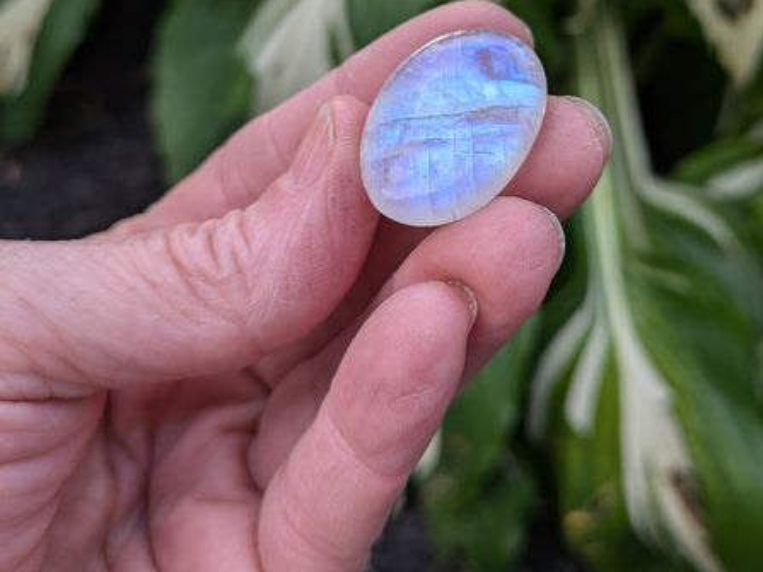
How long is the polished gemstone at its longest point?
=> About 2.5 centimetres
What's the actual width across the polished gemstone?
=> About 1.8 centimetres
